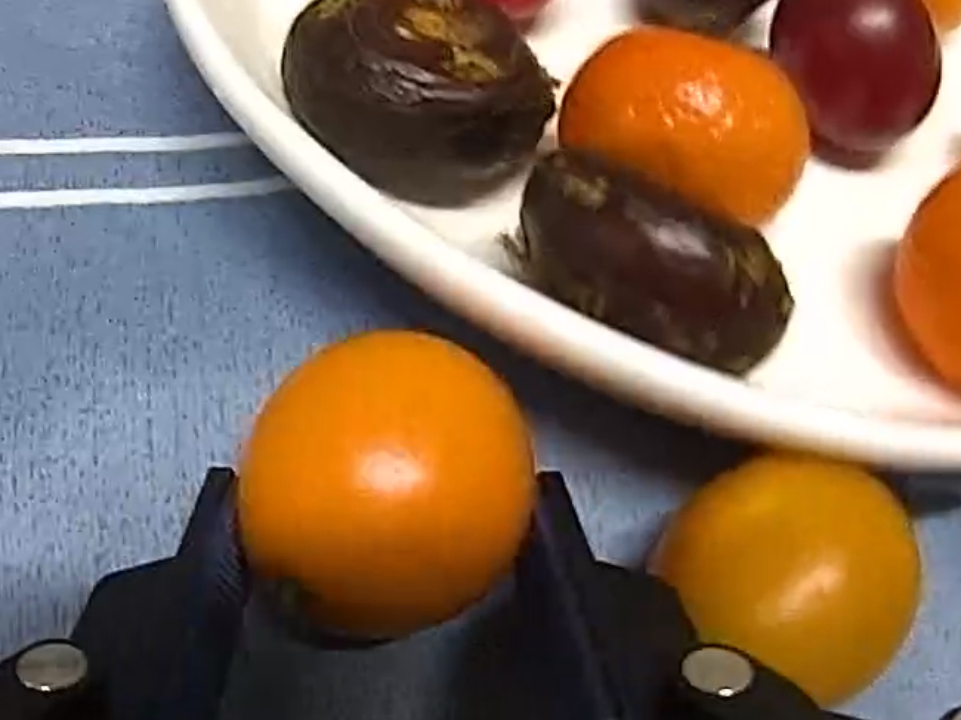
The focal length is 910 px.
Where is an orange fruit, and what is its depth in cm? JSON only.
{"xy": [383, 482], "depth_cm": 9.8}
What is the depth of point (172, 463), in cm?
12.8
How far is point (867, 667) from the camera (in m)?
0.094
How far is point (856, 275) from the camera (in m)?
0.163
